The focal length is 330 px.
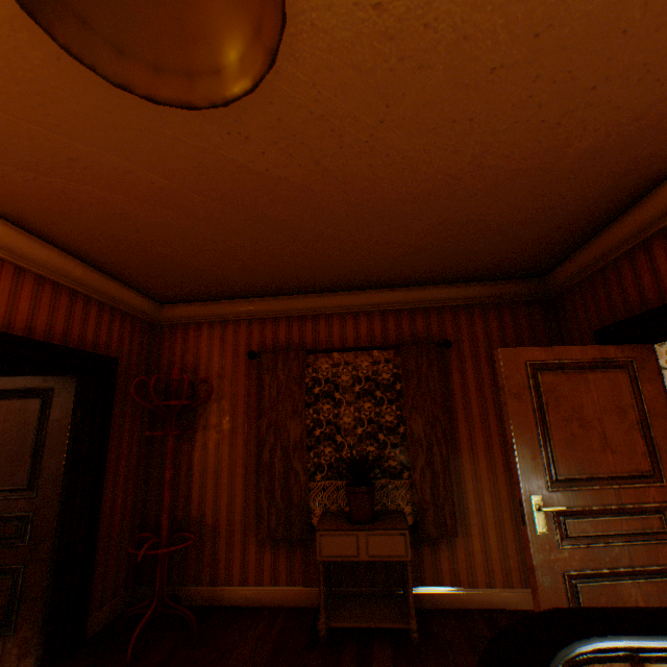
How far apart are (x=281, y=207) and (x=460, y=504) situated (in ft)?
10.6

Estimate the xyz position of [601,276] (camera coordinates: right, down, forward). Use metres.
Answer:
(2.37, -0.50, 2.95)

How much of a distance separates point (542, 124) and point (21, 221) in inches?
132

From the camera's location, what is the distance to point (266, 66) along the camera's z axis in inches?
29.3

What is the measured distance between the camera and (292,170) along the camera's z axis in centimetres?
197

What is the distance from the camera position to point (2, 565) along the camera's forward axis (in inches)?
106

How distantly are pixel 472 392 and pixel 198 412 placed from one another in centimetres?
307

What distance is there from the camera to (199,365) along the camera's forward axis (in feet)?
13.0

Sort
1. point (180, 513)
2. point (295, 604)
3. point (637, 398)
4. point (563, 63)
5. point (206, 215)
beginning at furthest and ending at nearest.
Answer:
1. point (180, 513)
2. point (295, 604)
3. point (637, 398)
4. point (206, 215)
5. point (563, 63)

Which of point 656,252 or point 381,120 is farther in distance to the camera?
point 656,252

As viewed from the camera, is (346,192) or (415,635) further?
(415,635)

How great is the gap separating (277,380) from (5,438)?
2411 millimetres

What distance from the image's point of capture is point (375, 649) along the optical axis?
2613mm

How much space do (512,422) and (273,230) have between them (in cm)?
231

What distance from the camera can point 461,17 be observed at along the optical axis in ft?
4.07

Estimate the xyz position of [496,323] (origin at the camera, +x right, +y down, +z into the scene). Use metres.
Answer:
(1.83, -0.11, 3.73)

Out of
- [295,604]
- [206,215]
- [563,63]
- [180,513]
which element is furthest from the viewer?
[180,513]

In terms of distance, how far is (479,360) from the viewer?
3658 millimetres

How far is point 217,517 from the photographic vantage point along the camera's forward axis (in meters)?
3.55

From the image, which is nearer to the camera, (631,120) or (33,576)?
(631,120)

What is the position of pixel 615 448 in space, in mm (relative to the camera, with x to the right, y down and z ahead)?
(2062, 842, 2439)

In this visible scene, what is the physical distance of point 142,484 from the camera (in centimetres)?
370

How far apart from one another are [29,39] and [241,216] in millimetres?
1266
